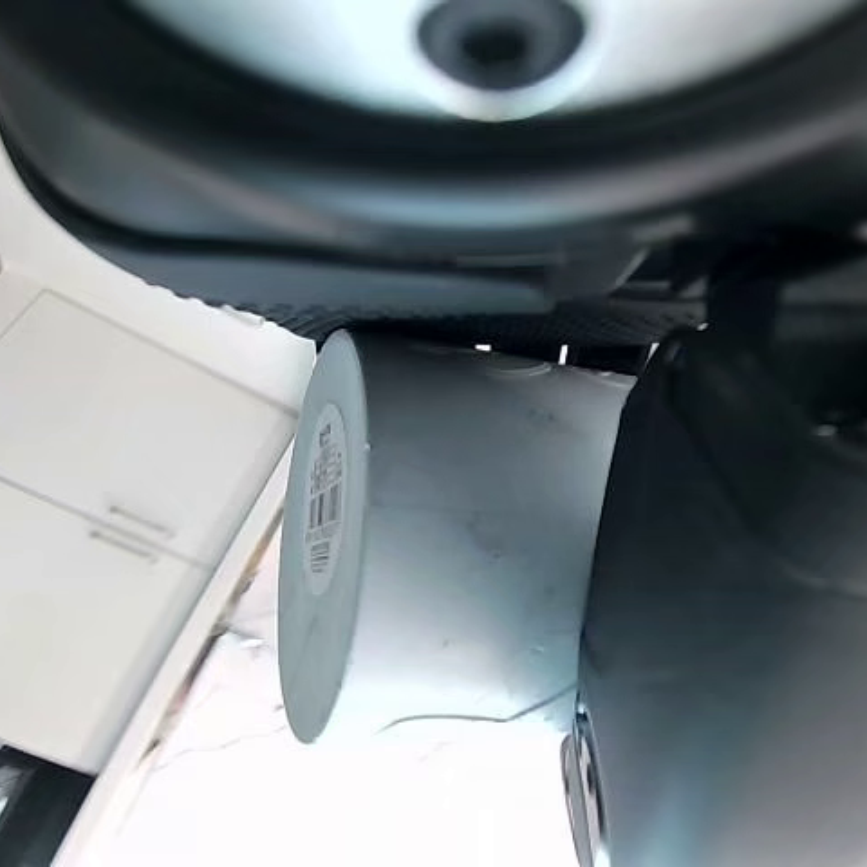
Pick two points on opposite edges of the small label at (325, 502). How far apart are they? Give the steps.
Physical size ≈ 2.8 cm
Endpoints: (320, 593), (331, 405)
Apparent size = √((331 - 320)² + (593 - 405)²) = 188 px
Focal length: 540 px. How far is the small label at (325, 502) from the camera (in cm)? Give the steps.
Depth = focal length × physical size / apparent size = 540 × 2.8 / 188 = 8.0 cm
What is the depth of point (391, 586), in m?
0.067
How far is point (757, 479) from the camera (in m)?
0.046
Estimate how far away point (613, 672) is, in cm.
6.4
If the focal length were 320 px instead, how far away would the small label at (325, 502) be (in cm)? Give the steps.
Depth = focal length × physical size / apparent size = 320 × 2.8 / 188 = 4.8 cm
